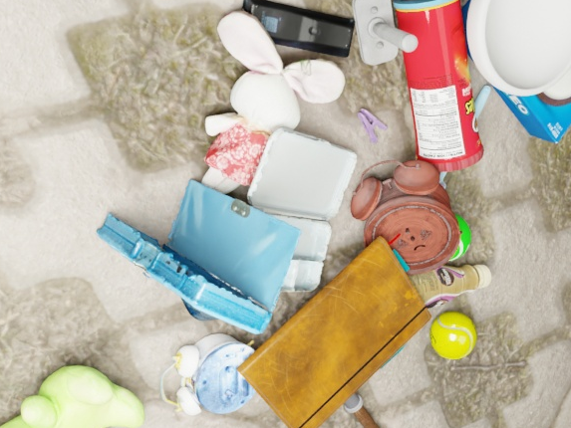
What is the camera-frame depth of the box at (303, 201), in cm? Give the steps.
Edges: (329, 141), (283, 289)
True span across the view ≈ 17.7 cm
Span in the image = √((329 - 283)² + (289 - 141)²) = 155 px
Focal length ≈ 910 px
Depth = focal length · true span / span in the image = 910 · 17.7 / 155 = 103.9 cm
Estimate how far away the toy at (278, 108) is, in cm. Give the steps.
Edges: (233, 10), (233, 191)
True span across the view ≈ 19.9 cm
Span in the image = 191 - 10 = 181 px
Depth = focal length · true span / span in the image = 910 · 19.9 / 181 = 100.0 cm
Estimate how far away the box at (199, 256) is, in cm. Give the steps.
Edges: (107, 215), (280, 295)
True span across the view ≈ 19.1 cm
Span in the image = √((280 - 107)² + (295 - 215)²) = 191 px
Depth = focal length · true span / span in the image = 910 · 19.1 / 191 = 91.0 cm
